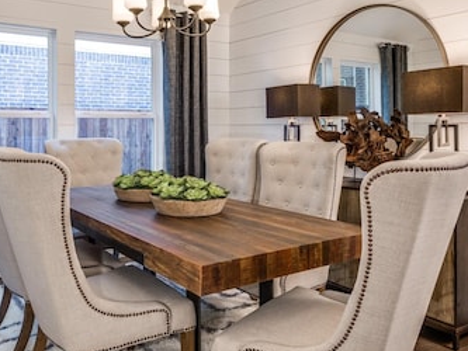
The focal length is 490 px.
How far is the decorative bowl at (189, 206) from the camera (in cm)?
208.6
